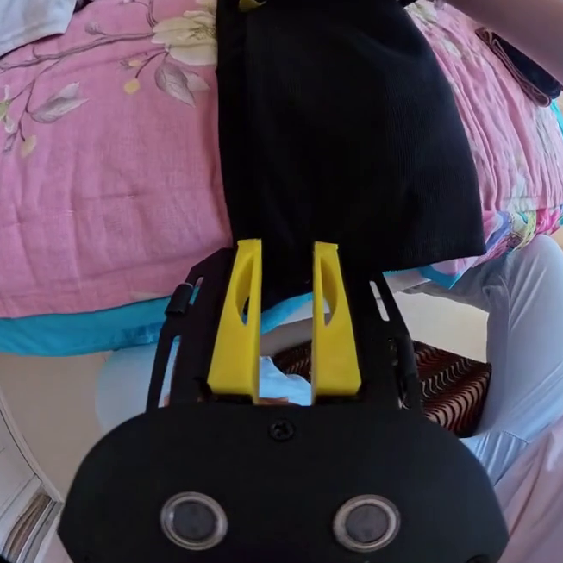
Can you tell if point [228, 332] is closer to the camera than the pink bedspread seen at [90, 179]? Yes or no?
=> Yes.
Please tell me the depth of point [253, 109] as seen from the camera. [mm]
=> 144 mm.
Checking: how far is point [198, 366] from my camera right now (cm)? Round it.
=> 7 cm.
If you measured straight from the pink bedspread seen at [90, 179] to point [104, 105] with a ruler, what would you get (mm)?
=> 65 mm.
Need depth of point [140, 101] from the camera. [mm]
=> 137 mm.
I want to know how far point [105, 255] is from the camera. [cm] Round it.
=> 15 cm.
